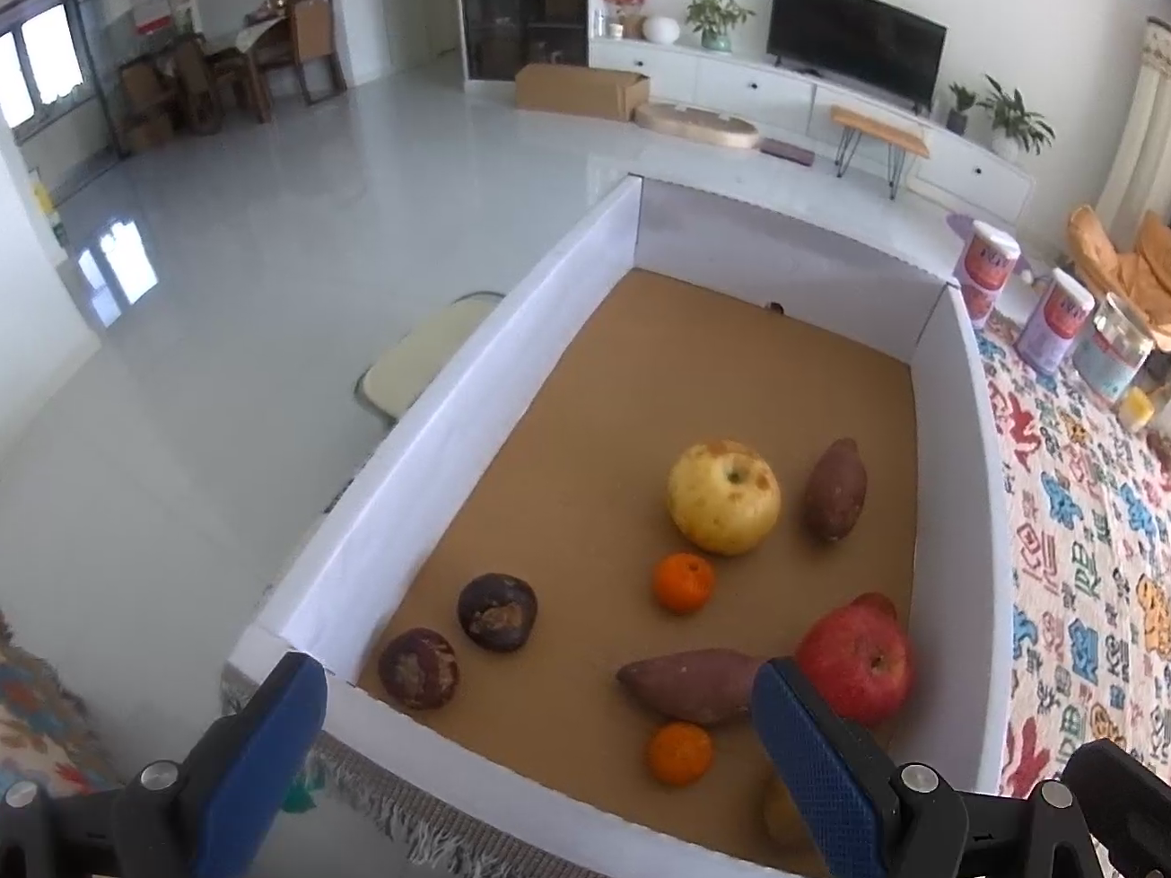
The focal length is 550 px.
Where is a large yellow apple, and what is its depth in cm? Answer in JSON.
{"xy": [723, 492], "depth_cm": 28.7}
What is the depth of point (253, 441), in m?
1.127
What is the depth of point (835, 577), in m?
0.306
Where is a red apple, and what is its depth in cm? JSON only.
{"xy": [853, 654], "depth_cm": 22.7}
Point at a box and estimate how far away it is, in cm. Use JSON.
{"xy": [584, 91], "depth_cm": 213.1}
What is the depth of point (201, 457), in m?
1.103
